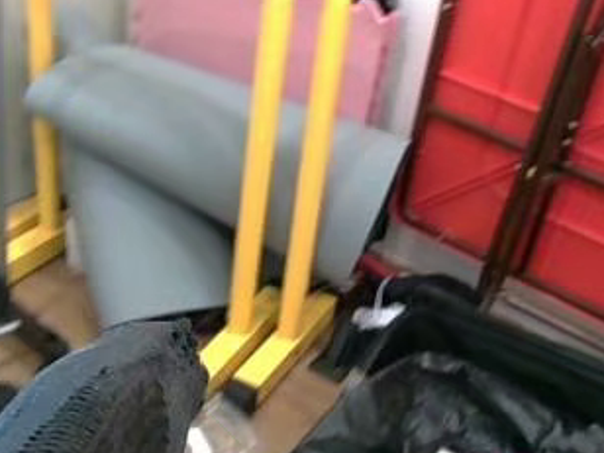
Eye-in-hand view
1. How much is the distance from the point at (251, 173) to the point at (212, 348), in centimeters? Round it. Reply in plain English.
As the crow flies, the point at (251, 173) to the point at (212, 348) is 31 cm.
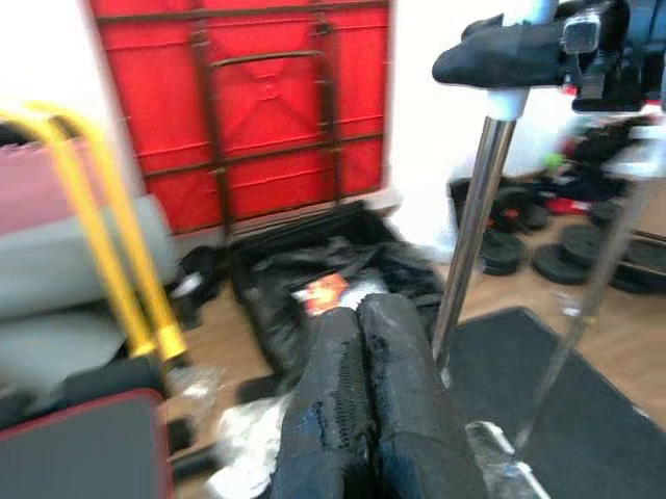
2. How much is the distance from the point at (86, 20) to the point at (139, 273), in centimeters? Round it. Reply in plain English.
As the crow flies, the point at (86, 20) to the point at (139, 273) is 64 cm.
